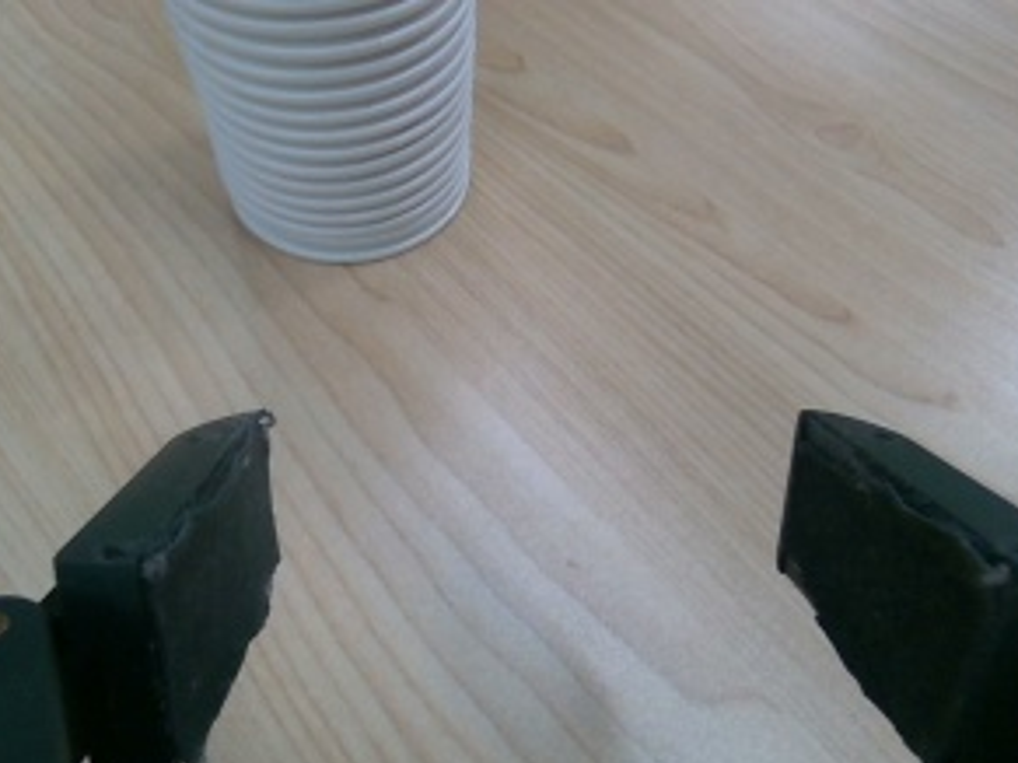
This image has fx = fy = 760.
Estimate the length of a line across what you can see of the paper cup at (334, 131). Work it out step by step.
Physical size ≈ 6.6 cm
Endpoints: (211, 131), (470, 131)
Apparent size = 470 − 211 = 259 px
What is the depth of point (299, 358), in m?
0.200
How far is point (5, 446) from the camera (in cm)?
18.7
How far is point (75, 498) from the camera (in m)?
0.180
